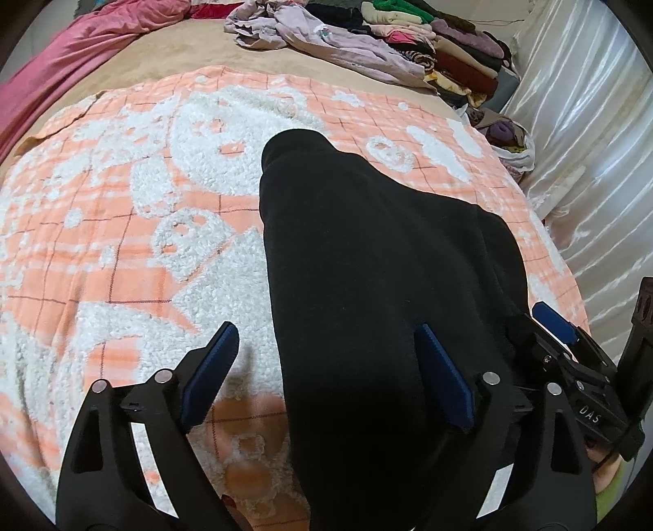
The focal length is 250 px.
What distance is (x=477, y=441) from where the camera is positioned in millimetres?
42

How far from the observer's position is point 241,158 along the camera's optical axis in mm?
217

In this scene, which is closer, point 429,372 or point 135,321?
point 429,372

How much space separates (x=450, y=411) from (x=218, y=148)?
0.266 metres

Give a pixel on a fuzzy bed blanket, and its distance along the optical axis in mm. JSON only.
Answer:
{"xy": [123, 253], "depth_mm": 139}

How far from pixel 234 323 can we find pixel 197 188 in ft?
0.394

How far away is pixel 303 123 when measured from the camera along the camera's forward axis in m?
0.273

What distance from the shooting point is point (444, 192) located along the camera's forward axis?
0.287m

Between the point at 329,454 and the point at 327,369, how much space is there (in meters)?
0.038

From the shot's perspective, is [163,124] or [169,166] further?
[163,124]

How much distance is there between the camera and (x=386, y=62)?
48.4 cm

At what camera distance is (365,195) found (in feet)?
0.466

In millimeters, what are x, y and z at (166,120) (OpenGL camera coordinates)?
(-190, 166, -220)

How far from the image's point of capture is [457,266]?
150 millimetres

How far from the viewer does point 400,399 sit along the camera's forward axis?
0.092 m

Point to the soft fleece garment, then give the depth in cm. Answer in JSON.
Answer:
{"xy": [379, 286], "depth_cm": 11.7}

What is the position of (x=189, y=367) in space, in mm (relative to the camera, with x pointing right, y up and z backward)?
(-48, -38, -74)

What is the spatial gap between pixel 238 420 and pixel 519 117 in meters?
1.992

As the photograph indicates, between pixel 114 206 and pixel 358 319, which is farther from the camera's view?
pixel 114 206
